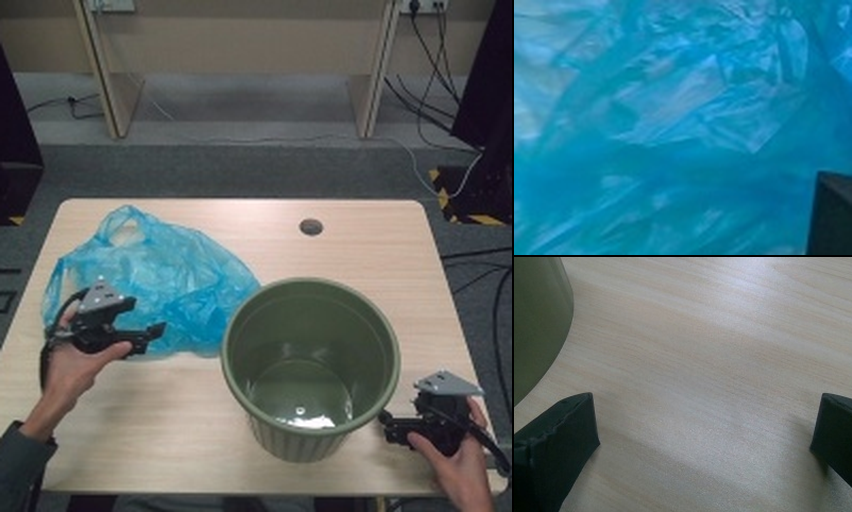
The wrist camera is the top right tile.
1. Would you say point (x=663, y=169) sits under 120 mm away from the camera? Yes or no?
No
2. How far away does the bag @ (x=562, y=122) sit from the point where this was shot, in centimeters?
21.9 cm
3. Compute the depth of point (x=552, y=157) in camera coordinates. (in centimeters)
20.9 cm
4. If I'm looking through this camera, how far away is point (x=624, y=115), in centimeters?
22.6 cm
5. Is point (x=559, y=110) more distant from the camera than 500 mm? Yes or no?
No
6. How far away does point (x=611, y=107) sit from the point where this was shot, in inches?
9.0 in
